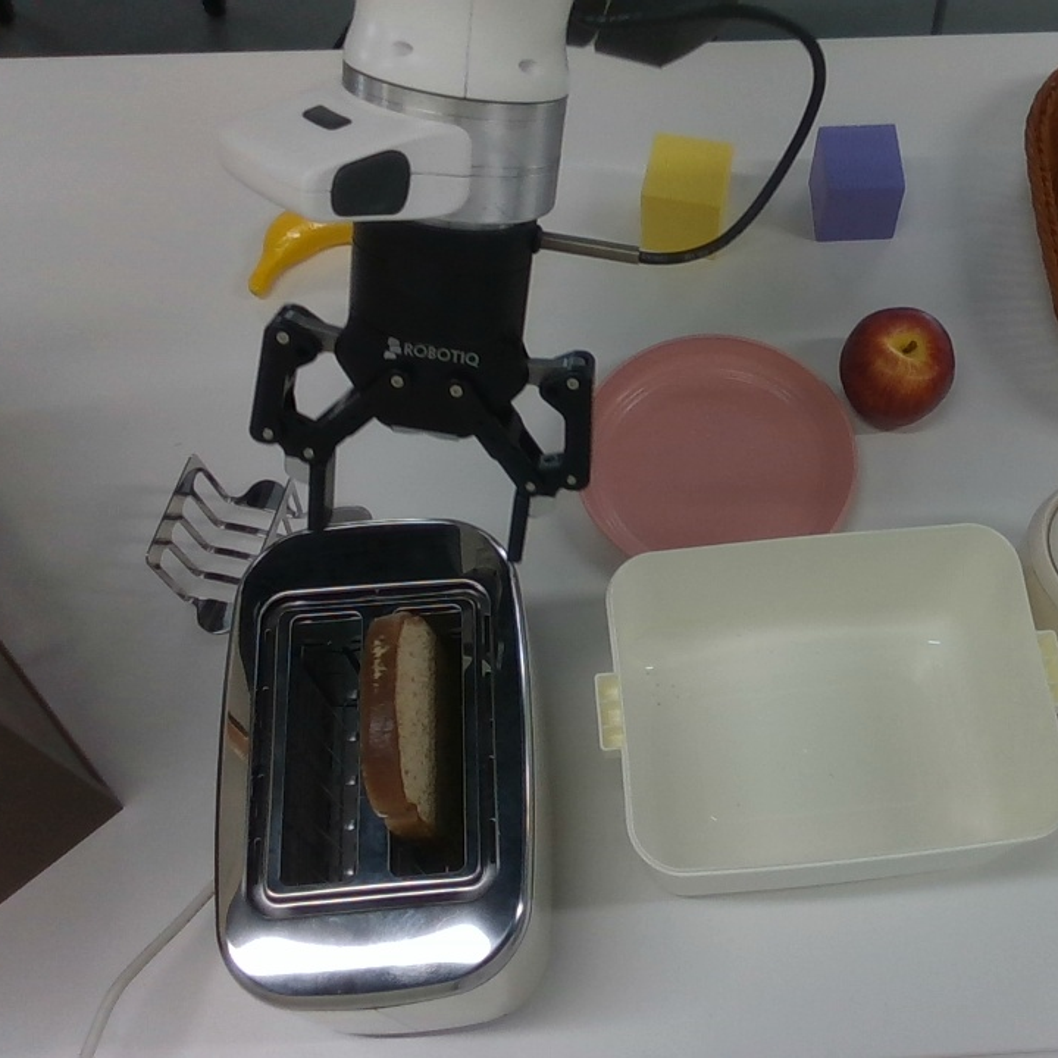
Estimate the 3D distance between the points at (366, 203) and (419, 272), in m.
0.046
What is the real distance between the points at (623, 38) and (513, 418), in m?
0.176
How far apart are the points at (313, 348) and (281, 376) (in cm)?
1.8
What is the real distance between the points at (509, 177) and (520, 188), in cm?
0.8
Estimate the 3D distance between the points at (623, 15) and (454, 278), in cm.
14.5
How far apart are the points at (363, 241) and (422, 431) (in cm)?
9.1
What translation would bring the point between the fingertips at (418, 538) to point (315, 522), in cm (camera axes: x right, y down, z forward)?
-4.4, -0.8, -1.6
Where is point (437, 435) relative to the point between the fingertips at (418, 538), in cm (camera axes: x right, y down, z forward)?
1.6, -4.6, -3.7
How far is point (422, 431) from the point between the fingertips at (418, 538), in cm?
6.3
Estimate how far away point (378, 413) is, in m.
0.578
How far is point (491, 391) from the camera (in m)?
0.572
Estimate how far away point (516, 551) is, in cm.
61.1
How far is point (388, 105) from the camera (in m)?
0.484
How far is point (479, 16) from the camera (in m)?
0.472
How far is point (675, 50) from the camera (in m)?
0.593
